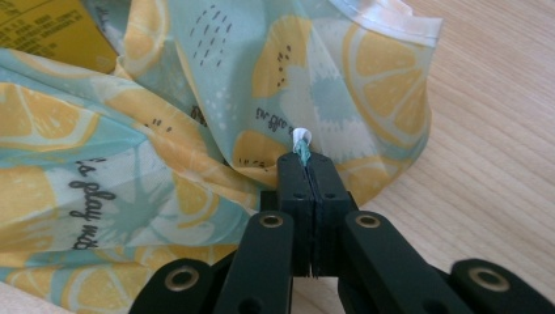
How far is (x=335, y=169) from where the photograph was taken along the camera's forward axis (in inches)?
3.63

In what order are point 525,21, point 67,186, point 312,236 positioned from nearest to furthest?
point 312,236, point 67,186, point 525,21

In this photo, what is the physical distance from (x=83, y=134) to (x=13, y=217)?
1.41 inches

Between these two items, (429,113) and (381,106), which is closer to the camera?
(381,106)

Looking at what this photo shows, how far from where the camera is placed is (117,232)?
9.0 centimetres

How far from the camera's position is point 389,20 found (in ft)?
0.29

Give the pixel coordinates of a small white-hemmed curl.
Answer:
[301,140]

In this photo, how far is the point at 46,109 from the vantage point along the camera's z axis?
103 mm

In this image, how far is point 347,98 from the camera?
0.312 ft

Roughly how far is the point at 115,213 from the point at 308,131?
0.233 ft

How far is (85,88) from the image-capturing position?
0.10 meters

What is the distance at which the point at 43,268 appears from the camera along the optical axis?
10.0 centimetres

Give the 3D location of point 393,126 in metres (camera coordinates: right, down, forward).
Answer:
(0.040, -0.010, 0.097)

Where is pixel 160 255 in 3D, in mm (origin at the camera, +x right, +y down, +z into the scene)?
(-39, 33, 95)

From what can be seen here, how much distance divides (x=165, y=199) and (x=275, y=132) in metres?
0.05

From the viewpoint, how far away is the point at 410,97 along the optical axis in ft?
0.31

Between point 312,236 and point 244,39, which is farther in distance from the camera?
point 244,39

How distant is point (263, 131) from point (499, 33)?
0.14 meters
